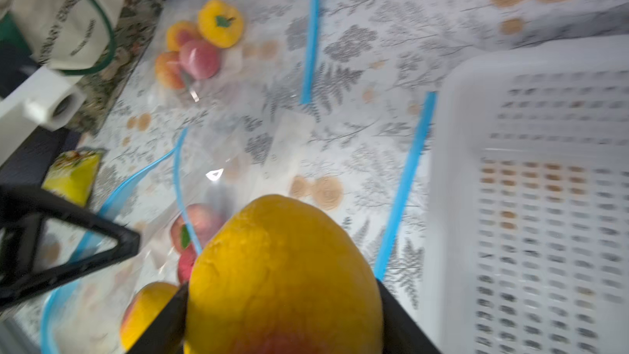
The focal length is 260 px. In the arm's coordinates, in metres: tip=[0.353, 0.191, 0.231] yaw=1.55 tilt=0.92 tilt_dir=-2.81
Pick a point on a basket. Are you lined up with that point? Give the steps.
Basket: at (534, 301)
Where the gripper would land if lowered straight down: (280, 294)
Error right in the picture ≈ 0.138 m
Error up in the picture ≈ -0.018 m
Picture right, in the arm's axes = (cos(yaw), sin(yaw)) = (cos(1.55), sin(1.55)) = (0.021, 1.000)
Picture up, in the arm's axes = (-sin(yaw), cos(yaw)) = (-1.000, 0.021)
Move = error right × picture right + error up × picture up = 0.138 × (0.021, 1.000) + (-0.018) × (-1.000, 0.021) = (0.021, 0.138) m
New position = tip + move = (0.353, 0.191) + (0.021, 0.138) = (0.374, 0.329) m
Length of the move = √(0.021² + 0.138²) = 0.140 m
Lined up (within 0.02 m)? 0.140 ≥ 0.02, so no
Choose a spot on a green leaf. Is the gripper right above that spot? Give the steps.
Green leaf: at (183, 235)
Where the gripper would land if lowered straight down: (280, 294)
Error right in the picture ≈ -0.223 m
Error up in the picture ≈ 0.037 m
Picture right, in the arm's axes = (cos(yaw), sin(yaw)) = (cos(1.55), sin(1.55)) = (0.021, 1.000)
Picture up, in the arm's axes = (-sin(yaw), cos(yaw)) = (-1.000, 0.021)
Move = error right × picture right + error up × picture up = -0.223 × (0.021, 1.000) + 0.037 × (-1.000, 0.021) = (-0.042, -0.222) m
New position = tip + move = (0.353, 0.191) + (-0.042, -0.222) = (0.311, -0.031) m
Length of the move = √((-0.042)² + (-0.222)²) = 0.226 m
Lined up (within 0.02 m)? 0.226 ≥ 0.02, so no
